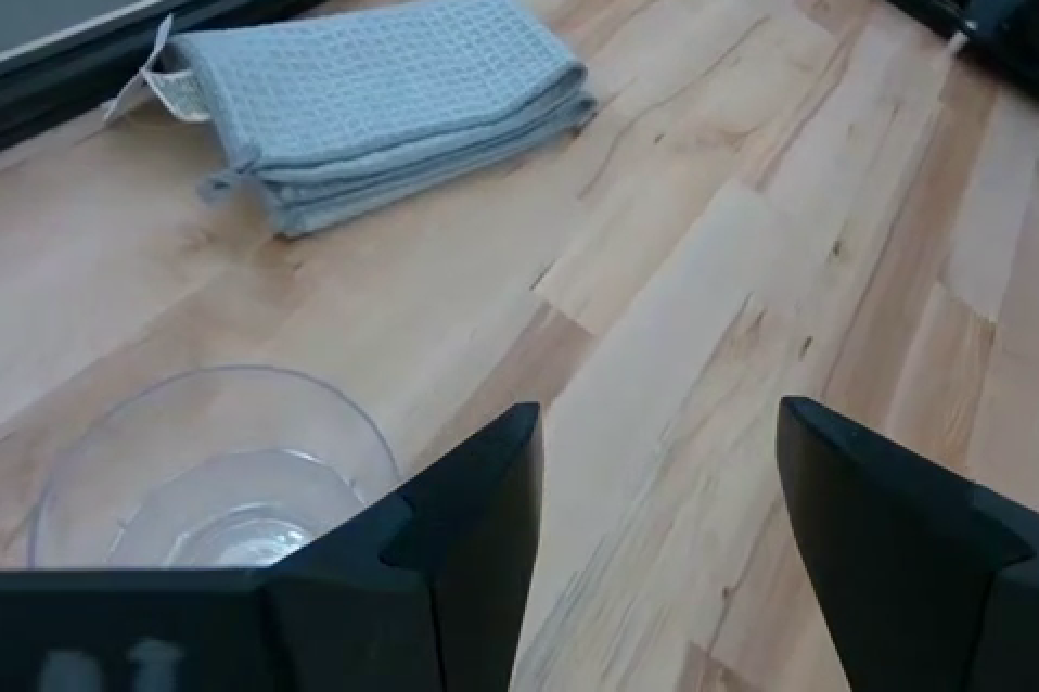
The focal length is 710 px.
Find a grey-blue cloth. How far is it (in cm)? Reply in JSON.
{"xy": [372, 103], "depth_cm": 31.8}
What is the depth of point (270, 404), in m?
0.249
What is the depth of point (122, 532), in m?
0.214
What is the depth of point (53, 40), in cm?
28.4
